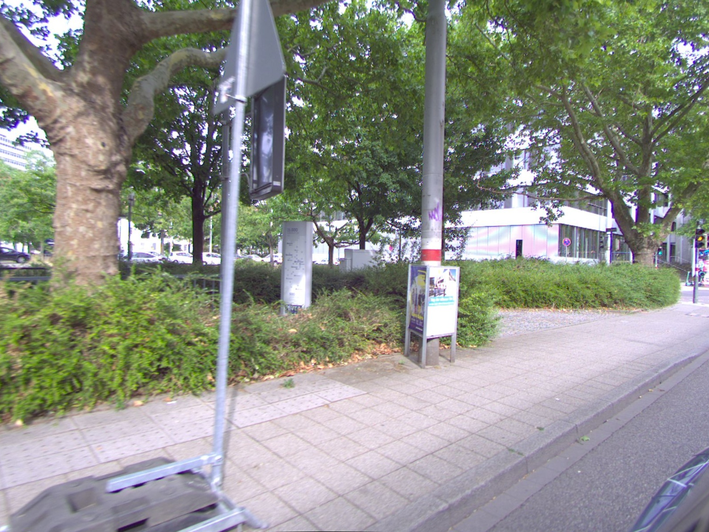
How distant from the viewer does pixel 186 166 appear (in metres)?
14.2

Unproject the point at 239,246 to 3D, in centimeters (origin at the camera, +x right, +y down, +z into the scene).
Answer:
(-63, -10, 236)

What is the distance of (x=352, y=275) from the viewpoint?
13.7 m

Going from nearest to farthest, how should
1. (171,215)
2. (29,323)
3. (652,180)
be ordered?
(29,323) < (652,180) < (171,215)

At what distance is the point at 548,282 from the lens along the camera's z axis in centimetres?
1471

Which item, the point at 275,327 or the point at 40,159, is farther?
the point at 40,159

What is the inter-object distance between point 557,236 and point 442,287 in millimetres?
42039

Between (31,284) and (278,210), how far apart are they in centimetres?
3109

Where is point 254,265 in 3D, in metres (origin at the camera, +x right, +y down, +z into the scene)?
(-3.05, -0.01, 13.15)

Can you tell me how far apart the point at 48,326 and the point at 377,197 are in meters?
17.1

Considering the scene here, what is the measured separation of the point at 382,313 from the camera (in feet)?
21.6

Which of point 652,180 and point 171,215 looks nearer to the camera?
point 652,180

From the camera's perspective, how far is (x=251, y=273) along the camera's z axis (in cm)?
1221

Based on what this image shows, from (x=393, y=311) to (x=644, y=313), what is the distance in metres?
10.7

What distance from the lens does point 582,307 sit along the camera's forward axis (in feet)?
46.9

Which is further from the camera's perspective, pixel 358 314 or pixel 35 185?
pixel 35 185

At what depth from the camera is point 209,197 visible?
15.7 metres

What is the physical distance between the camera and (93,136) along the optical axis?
4.00 m

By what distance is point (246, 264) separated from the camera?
12.9 meters

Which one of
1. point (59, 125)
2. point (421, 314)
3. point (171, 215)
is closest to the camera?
point (59, 125)

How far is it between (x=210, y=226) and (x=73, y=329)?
50086 millimetres

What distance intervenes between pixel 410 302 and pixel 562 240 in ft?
137

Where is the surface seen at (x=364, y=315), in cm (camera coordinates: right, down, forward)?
(13, 69, 640)
